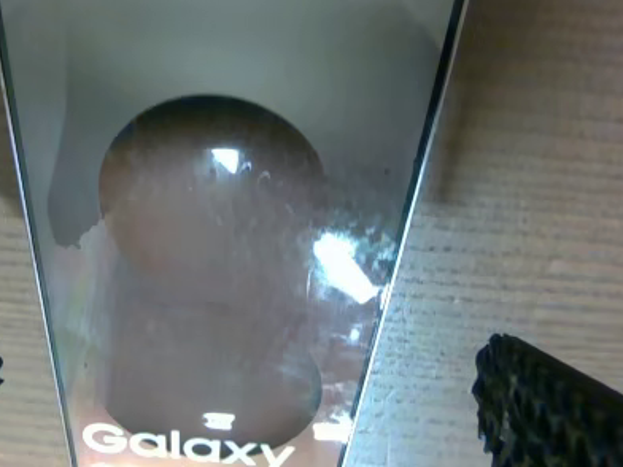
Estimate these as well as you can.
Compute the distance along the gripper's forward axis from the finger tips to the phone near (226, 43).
About 0.6 inches
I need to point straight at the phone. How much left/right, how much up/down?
Left by 0.0 inches, up by 2.2 inches
